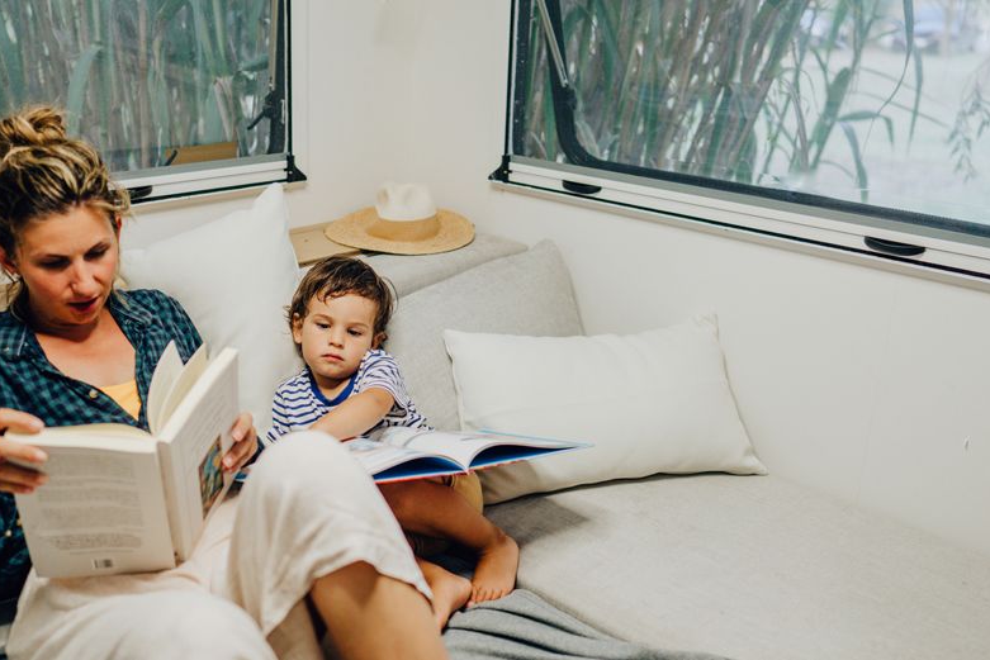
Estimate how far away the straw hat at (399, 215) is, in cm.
223.8
